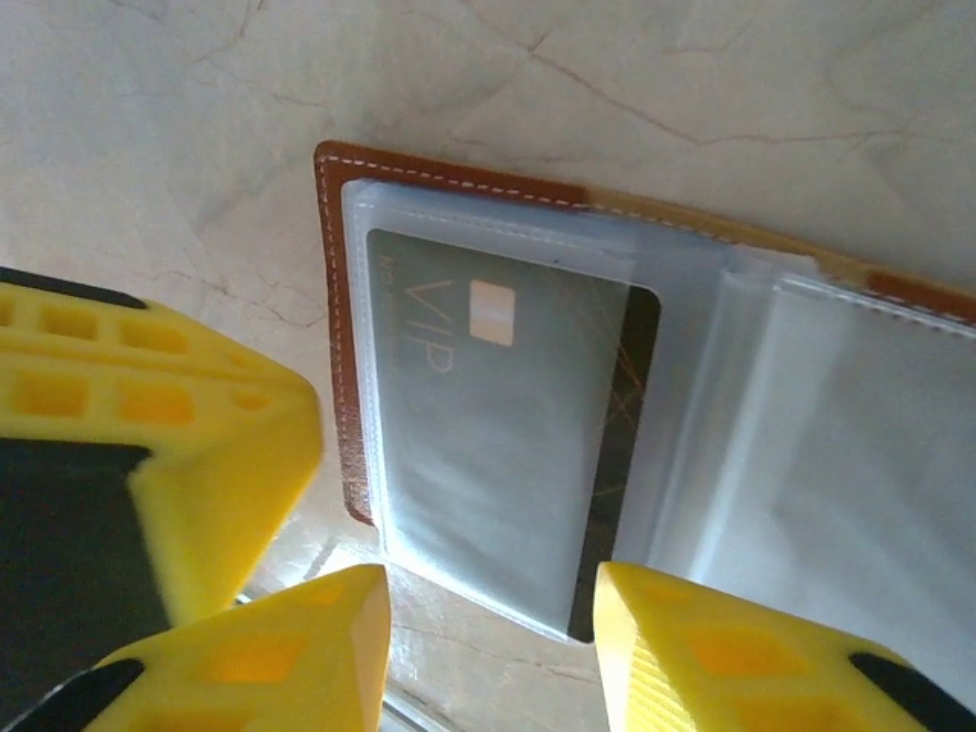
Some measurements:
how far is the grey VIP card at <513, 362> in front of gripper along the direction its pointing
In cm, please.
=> approx. 3.2 cm
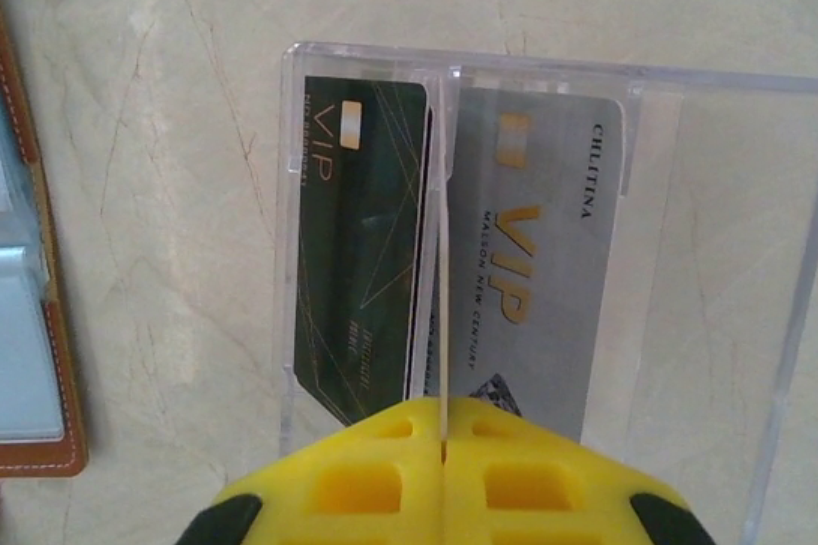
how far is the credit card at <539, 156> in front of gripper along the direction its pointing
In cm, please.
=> approx. 3.5 cm
